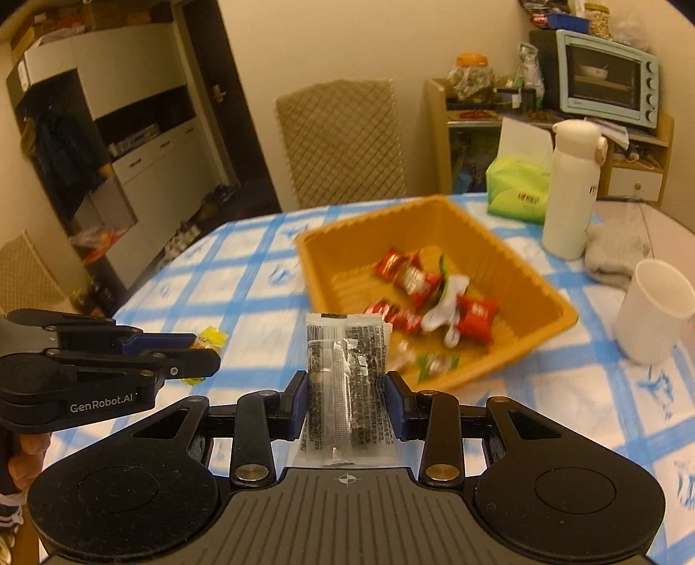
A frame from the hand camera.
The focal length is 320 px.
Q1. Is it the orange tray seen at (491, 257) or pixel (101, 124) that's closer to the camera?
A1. The orange tray seen at (491, 257).

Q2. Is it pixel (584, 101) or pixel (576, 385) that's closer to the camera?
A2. Pixel (576, 385).

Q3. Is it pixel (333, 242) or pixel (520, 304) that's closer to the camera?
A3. Pixel (520, 304).

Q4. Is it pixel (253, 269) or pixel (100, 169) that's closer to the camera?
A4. Pixel (253, 269).

